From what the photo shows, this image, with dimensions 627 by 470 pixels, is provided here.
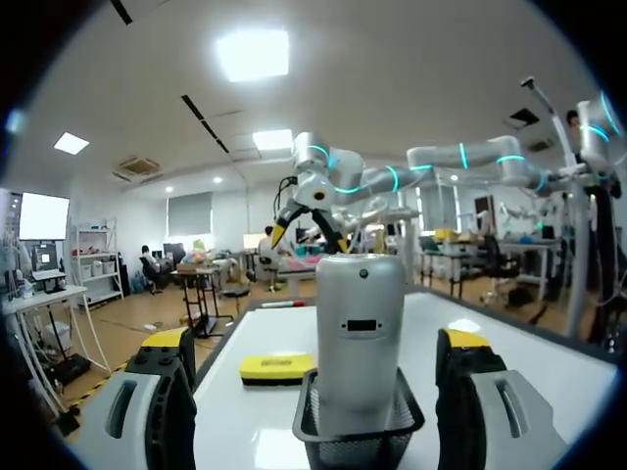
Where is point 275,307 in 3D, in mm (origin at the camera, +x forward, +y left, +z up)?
(637, 136, -213)

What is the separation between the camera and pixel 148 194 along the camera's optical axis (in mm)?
3831

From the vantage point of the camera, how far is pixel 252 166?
3837 millimetres

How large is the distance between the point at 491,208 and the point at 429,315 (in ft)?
19.624

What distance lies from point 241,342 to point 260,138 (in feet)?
10.433

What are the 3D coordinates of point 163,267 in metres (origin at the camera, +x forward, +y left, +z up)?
(4.020, 3.788, -0.631)

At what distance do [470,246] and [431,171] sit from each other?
158.23 inches

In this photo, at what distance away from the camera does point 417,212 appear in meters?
2.057

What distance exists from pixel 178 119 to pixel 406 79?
9.080 ft

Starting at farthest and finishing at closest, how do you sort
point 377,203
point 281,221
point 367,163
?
1. point 367,163
2. point 377,203
3. point 281,221

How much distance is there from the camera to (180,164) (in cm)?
320.4

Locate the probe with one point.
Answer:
(361, 328)

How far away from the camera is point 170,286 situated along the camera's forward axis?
4.236 metres

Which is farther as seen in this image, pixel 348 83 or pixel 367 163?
pixel 367 163

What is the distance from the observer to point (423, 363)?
0.262 m

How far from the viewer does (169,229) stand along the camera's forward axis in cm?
426.3

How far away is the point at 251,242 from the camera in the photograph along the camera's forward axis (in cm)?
453.9

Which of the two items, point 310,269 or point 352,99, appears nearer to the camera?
point 310,269
